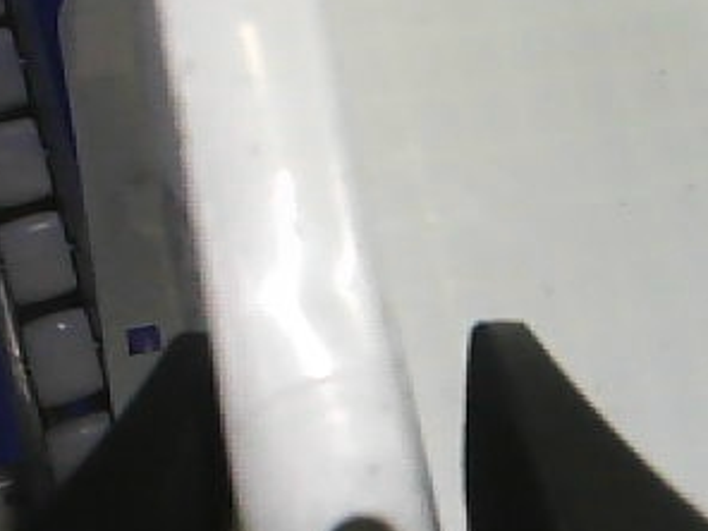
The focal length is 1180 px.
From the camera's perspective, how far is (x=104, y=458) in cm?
9.3

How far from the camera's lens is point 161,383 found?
104 mm

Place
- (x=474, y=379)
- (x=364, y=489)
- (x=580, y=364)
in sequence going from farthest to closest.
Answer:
(x=580, y=364) > (x=474, y=379) > (x=364, y=489)

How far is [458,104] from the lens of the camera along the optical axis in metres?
0.341

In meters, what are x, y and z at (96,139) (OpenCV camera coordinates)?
(-0.052, -0.025, 0.237)

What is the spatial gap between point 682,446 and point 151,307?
0.523 ft

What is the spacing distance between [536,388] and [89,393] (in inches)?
11.30

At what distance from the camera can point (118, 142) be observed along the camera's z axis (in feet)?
0.722

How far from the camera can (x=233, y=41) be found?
97 mm

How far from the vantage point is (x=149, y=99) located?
4.36 inches

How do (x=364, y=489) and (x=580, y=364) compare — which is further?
(x=580, y=364)

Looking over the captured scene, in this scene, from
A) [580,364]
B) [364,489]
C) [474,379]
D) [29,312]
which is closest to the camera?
[364,489]

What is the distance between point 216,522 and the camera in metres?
0.102

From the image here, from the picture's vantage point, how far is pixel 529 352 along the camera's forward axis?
0.365 ft

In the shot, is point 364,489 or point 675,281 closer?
point 364,489

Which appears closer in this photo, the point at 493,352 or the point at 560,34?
the point at 493,352

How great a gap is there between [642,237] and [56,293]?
0.189 metres

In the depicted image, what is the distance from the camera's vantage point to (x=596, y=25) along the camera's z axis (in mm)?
349

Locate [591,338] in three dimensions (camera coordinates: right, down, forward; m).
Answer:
(0.066, 0.020, 0.333)

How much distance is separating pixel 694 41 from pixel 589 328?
9.6 cm

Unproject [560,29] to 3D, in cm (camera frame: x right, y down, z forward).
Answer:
(6.2, -7.0, 34.7)

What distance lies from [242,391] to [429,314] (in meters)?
0.235
